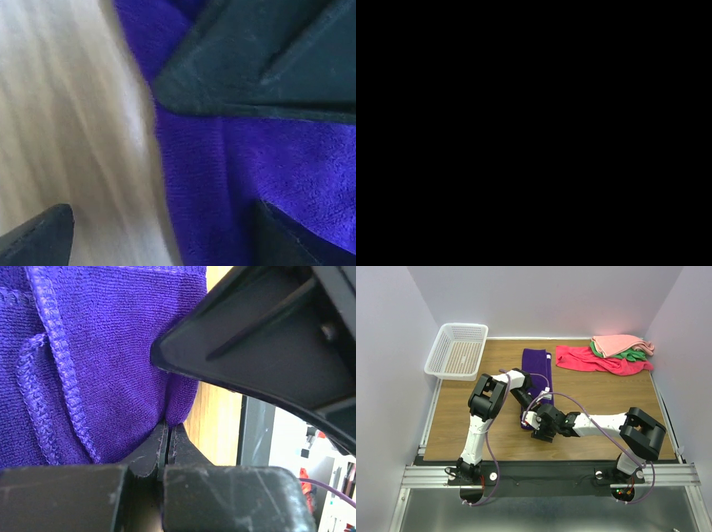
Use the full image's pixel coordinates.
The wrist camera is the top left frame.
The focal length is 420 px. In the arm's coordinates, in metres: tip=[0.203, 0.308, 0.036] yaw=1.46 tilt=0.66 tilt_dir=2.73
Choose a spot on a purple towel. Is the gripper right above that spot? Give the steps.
Purple towel: at (300, 178)
Going straight down, the gripper lands at: (156, 204)
Gap right in the image ≈ 0.052 m
Gap up in the image ≈ 0.010 m
Image right, in the arm's axes = (cos(yaw), sin(yaw)) = (cos(1.46), sin(1.46)) = (0.111, 0.994)
Image up, in the arm's axes = (-sin(yaw), cos(yaw)) = (-0.994, 0.111)
Move = gap right * image right + gap up * image up = 0.052 * (0.111, 0.994) + 0.010 * (-0.994, 0.111) = (-0.004, 0.053) m
Target = tip + move = (0.203, 0.308) + (-0.004, 0.053) = (0.199, 0.361) m
Length of the move = sqrt((-0.004)^2 + 0.053^2) = 0.053 m
Lined up (within 0.02 m)? 0.053 >= 0.02, so no
